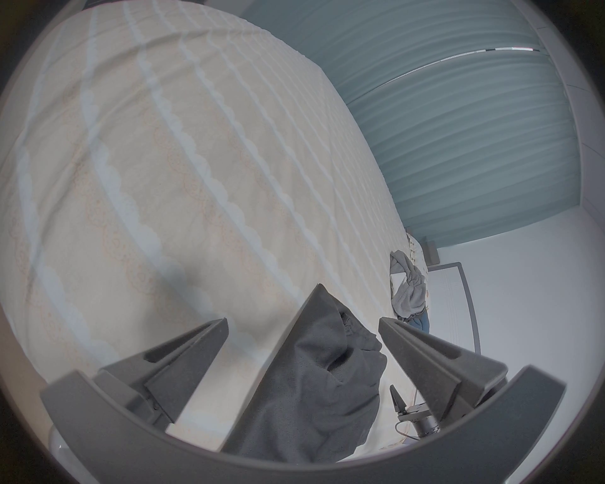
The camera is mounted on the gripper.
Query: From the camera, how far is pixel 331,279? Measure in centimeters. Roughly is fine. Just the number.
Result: 25
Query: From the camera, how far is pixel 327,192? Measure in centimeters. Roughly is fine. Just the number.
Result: 30
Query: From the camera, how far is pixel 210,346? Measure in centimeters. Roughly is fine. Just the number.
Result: 7
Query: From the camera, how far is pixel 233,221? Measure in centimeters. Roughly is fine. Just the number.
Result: 15
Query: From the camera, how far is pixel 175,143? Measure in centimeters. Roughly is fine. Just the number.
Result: 11
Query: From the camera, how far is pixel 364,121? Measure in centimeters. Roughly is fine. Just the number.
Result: 111
